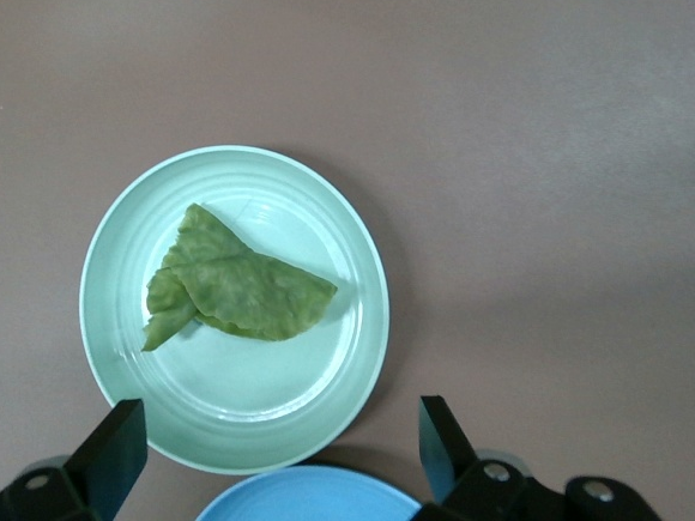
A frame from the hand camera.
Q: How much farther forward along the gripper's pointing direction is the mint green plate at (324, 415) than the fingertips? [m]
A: 0.10 m
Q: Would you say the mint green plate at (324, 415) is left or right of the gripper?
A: right
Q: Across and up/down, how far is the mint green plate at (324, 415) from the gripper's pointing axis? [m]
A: 0.02 m to the right and 0.06 m down
